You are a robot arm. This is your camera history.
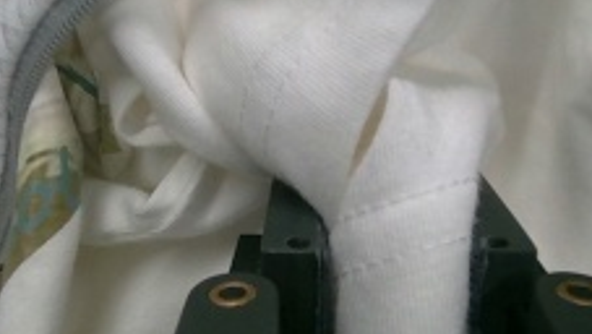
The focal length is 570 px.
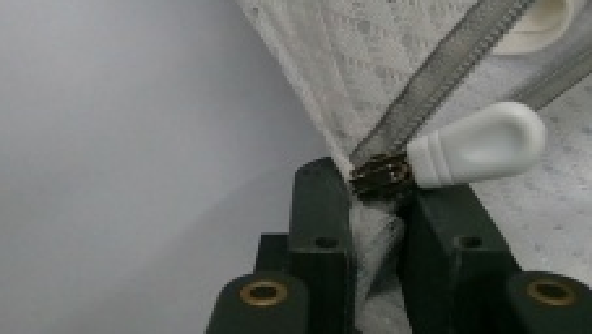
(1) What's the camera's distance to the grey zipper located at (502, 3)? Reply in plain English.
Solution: About 8.2 centimeters.
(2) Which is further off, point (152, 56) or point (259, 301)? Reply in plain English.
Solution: Point (152, 56) is further away.
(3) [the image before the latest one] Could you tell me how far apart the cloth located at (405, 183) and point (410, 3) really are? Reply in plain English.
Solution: Best guess: 2.6 centimeters.
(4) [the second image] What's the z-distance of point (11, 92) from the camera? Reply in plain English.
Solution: That's 13.1 centimeters.
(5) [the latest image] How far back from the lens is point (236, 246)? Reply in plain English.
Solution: Close to 11.3 centimeters.
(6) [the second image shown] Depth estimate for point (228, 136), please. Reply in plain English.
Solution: It's 12.8 centimeters away.
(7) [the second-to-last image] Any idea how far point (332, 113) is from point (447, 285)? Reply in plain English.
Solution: Roughly 2.8 centimeters.
